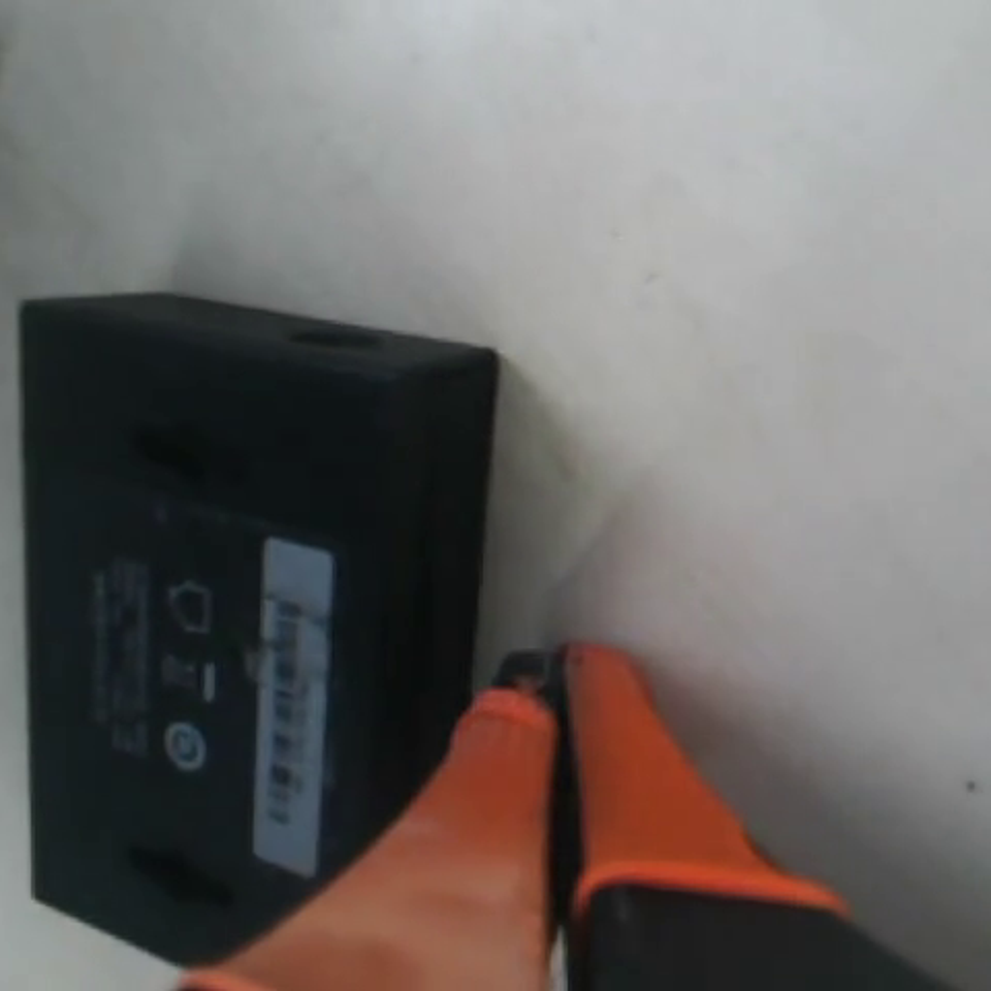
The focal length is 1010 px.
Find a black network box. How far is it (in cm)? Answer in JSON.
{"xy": [224, 620], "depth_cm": 11.1}
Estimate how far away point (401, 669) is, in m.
0.108
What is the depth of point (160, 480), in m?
0.111
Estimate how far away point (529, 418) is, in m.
0.121
